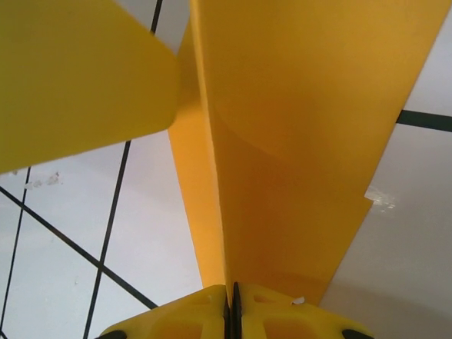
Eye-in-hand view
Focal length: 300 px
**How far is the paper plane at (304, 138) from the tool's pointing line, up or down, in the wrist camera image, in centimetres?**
up by 4.6

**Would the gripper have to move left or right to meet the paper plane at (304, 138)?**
right

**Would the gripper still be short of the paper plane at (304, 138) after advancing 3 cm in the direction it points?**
No

